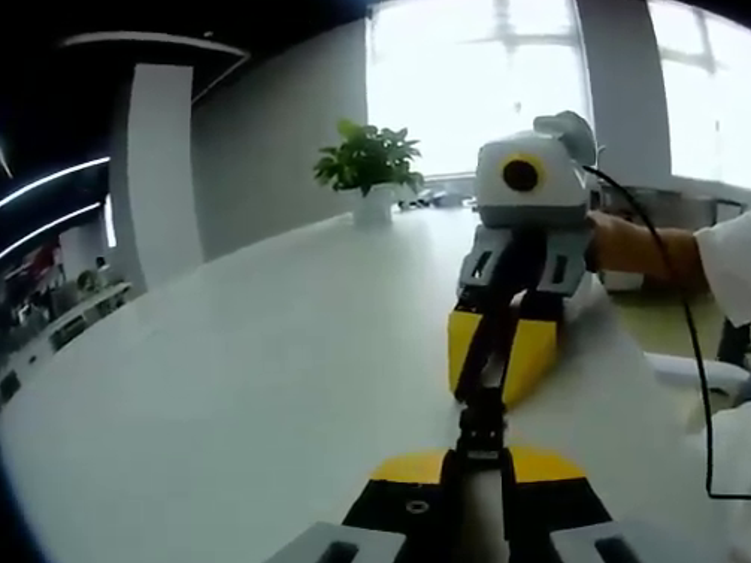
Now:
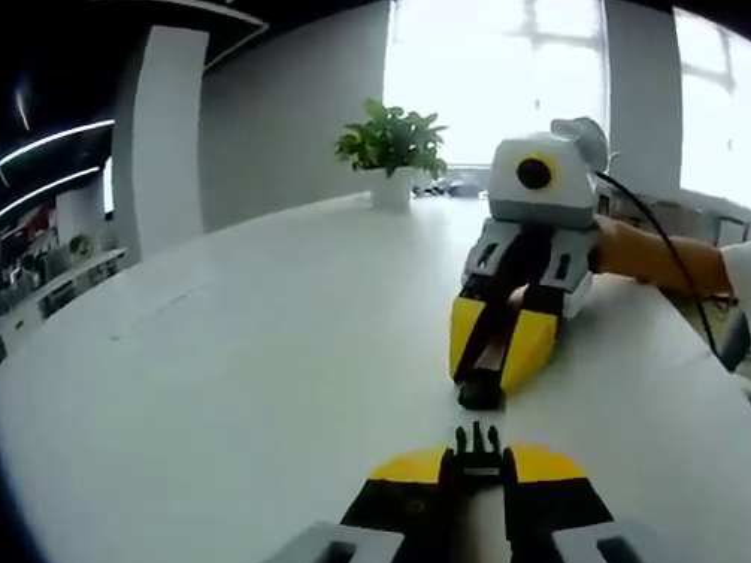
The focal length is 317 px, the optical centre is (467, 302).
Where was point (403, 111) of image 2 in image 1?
[377, 128]
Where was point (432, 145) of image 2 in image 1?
[407, 159]
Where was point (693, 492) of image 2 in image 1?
hidden
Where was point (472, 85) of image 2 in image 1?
[453, 95]
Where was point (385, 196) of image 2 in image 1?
[366, 214]
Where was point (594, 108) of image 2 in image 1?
[576, 103]
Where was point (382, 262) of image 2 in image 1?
[339, 278]
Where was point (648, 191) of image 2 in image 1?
[640, 182]
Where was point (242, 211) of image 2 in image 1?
[242, 238]
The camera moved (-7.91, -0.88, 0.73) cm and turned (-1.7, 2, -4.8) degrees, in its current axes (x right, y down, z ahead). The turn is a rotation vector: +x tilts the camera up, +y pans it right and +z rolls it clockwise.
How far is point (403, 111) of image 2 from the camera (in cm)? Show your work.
Same point in image 1: (377, 128)
Lens distortion: too large to triangulate
Depth by eye ≈ 90.2 cm
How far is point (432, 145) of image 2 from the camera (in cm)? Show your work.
Same point in image 1: (407, 159)
Lens distortion: too large to triangulate
Depth by eye ≈ 89.7 cm
